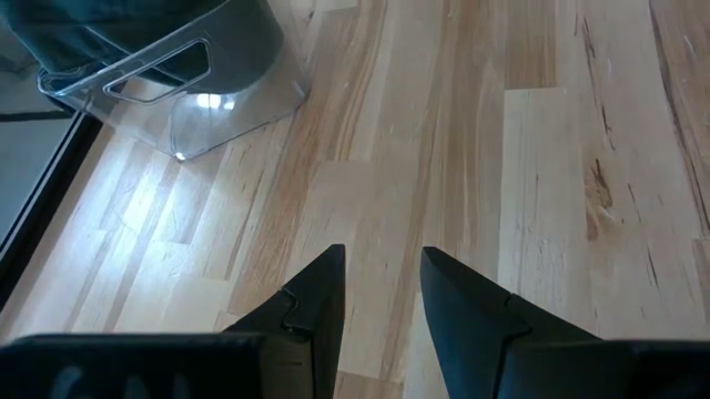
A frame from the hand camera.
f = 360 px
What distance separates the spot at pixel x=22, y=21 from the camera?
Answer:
I'd estimate 24.1 cm.
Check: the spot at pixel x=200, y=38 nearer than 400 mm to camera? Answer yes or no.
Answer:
Yes.
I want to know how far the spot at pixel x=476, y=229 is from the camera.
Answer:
Looks like 21.5 cm.
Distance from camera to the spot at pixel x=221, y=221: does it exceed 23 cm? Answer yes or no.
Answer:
Yes.
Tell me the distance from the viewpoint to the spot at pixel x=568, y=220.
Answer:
Maybe 20.0 cm.
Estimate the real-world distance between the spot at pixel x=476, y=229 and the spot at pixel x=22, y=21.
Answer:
Around 32.8 cm, point to point.
